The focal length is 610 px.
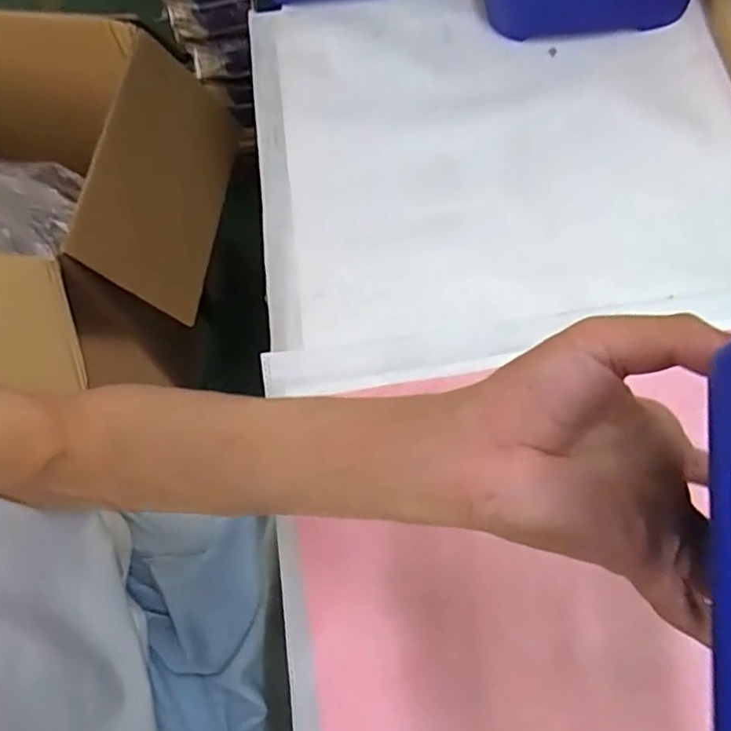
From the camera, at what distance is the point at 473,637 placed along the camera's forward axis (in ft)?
1.153

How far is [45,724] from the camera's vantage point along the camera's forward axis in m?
0.334

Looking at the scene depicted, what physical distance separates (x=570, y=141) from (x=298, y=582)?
1.302 feet

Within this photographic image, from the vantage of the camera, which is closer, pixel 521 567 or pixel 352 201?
pixel 521 567

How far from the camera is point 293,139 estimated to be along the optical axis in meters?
0.510

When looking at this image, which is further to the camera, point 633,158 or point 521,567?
point 633,158

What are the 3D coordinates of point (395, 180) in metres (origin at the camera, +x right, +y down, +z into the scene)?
(0.025, -0.143, 0.498)

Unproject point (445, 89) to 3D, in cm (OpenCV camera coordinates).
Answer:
(6.9, -22.7, 53.2)

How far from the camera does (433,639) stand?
354 mm

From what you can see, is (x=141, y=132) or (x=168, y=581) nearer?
(x=168, y=581)

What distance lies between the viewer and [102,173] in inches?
37.49

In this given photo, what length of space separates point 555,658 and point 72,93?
44.26 inches

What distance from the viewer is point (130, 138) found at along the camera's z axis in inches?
37.97

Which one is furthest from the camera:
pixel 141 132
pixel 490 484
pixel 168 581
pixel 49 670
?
pixel 141 132

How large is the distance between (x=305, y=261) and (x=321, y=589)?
0.773 feet

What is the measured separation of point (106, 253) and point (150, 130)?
0.194m

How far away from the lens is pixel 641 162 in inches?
19.31

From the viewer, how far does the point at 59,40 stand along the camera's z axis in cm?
99.3

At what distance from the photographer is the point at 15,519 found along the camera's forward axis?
34.6 centimetres

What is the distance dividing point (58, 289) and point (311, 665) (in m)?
0.624

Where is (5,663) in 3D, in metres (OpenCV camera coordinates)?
(-0.189, 0.158, 0.320)

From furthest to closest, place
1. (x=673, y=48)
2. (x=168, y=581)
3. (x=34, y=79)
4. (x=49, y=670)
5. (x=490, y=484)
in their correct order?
(x=34, y=79) → (x=673, y=48) → (x=168, y=581) → (x=49, y=670) → (x=490, y=484)

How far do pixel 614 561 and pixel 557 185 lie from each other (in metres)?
0.359
